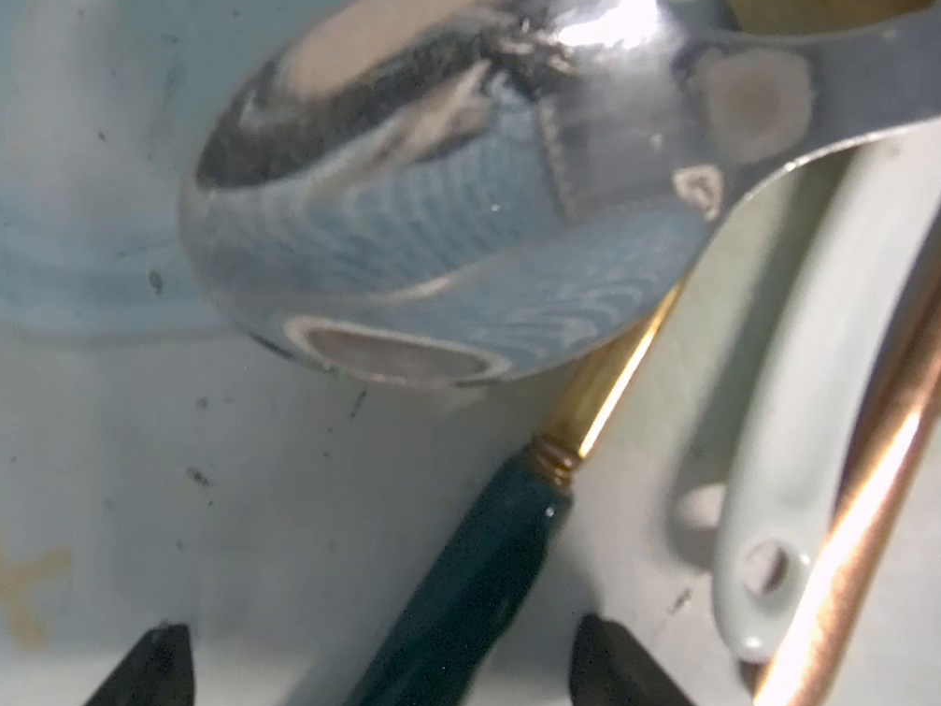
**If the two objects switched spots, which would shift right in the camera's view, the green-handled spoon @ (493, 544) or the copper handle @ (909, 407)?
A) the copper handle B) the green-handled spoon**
B

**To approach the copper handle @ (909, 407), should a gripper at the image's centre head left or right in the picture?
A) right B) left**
A

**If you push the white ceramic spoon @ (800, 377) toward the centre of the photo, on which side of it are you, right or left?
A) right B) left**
A

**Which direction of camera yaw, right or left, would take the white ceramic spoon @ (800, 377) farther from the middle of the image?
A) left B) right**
A

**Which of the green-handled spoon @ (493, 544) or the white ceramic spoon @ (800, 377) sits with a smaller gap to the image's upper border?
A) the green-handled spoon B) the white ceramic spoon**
B

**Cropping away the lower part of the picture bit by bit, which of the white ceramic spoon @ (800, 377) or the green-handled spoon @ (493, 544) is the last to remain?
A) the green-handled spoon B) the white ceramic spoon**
B

